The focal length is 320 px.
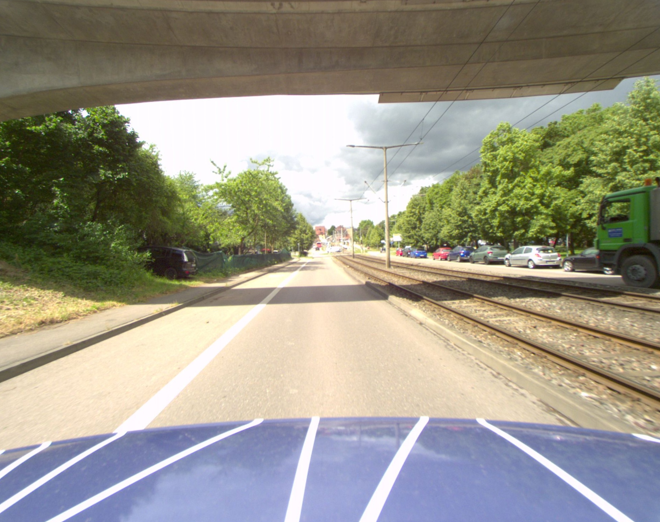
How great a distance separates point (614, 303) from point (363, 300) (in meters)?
6.51

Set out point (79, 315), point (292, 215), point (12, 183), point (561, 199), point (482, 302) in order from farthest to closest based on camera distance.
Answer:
point (292, 215)
point (561, 199)
point (12, 183)
point (482, 302)
point (79, 315)

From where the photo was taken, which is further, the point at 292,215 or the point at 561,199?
the point at 292,215

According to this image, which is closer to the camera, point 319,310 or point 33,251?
point 319,310

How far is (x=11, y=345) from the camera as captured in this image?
5.61 meters

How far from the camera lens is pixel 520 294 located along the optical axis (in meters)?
10.6

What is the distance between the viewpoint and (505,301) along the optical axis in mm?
9542

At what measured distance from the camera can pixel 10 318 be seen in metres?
6.87

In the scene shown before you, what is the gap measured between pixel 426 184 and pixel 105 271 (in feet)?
245

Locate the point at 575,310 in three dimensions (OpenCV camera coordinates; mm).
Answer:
(5697, 1134, 7794)

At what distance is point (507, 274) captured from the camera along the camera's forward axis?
52.9 feet

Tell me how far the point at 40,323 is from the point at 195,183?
4758cm

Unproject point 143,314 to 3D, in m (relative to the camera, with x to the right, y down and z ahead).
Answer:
(-5.09, 1.45, 8.52)

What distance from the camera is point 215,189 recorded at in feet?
76.5

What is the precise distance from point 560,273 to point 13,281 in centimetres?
2232

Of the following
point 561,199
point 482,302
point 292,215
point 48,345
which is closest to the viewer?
point 48,345

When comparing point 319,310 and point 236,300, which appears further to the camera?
point 236,300

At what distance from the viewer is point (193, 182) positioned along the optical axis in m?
49.3

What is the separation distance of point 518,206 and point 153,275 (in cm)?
2765

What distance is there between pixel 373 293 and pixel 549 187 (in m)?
23.6

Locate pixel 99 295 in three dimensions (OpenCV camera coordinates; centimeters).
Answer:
(-760, 111, 1023)

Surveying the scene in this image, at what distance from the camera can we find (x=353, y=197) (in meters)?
56.4

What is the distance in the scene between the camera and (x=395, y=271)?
22237 mm
